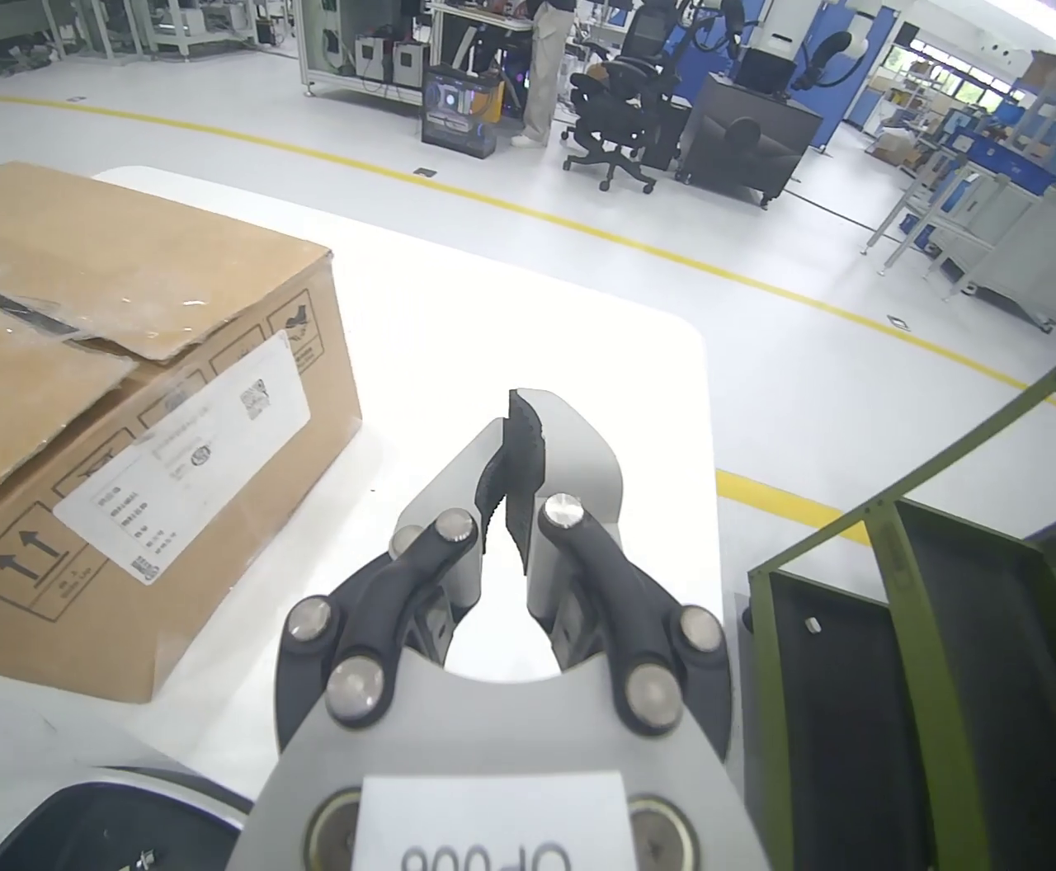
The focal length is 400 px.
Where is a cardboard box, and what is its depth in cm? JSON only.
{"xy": [177, 388], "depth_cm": 17.3}
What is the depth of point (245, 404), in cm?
21.4
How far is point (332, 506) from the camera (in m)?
0.304
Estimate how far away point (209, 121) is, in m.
2.383
